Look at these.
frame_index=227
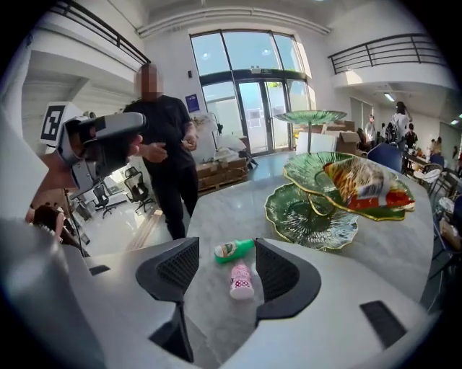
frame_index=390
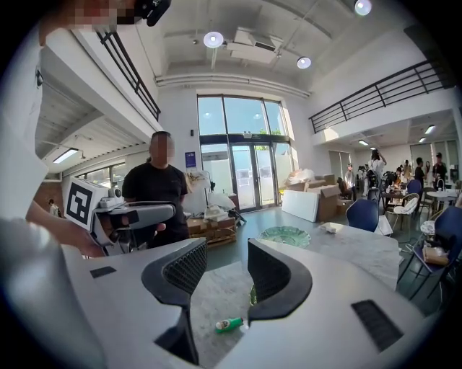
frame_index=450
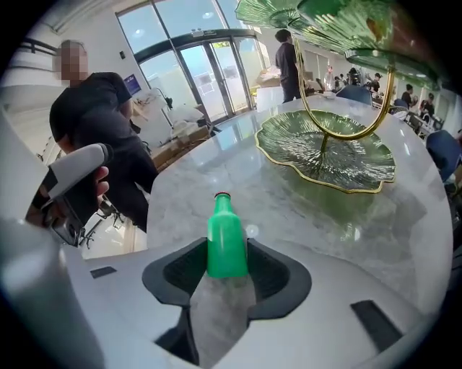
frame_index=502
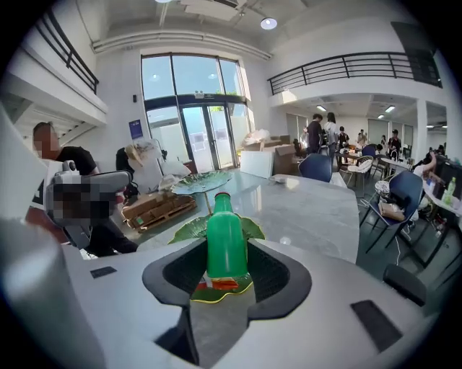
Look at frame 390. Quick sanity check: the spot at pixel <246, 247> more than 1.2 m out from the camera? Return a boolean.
true
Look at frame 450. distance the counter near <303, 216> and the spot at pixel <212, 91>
3.31 m
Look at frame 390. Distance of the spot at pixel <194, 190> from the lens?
2.67 m
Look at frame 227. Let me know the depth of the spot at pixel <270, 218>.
0.24 m
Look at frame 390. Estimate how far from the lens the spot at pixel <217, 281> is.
0.41 m
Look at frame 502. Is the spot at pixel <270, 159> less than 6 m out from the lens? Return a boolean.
true
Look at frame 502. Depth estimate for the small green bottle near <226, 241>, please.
0.08 m
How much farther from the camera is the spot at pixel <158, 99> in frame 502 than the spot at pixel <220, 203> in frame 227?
1.66 m
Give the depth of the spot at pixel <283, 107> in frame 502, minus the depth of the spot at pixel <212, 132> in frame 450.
1.72 m
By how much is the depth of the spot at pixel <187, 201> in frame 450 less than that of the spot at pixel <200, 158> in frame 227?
2.60 m
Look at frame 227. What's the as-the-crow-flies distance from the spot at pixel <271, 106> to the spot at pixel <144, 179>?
3.98 m
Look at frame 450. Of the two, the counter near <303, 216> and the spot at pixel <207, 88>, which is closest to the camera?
the counter near <303, 216>
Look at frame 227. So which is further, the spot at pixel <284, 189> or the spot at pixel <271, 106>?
the spot at pixel <271, 106>
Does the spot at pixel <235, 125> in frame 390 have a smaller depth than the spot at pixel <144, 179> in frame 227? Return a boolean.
false
